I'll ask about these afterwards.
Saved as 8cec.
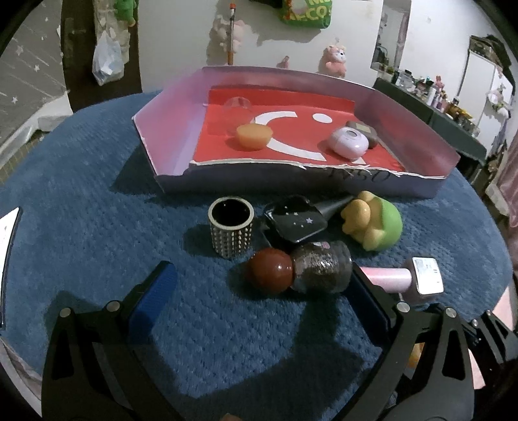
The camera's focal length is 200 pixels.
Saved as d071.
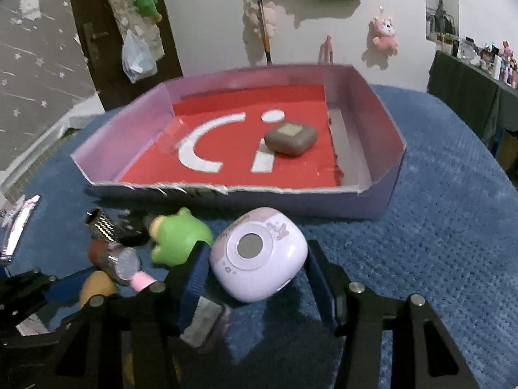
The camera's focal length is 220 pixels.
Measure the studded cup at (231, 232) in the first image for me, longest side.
Roughly 3.6cm.
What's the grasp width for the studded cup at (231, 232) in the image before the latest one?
Probably around 2.4cm.
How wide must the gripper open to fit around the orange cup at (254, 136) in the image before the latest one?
Approximately 3.8cm.
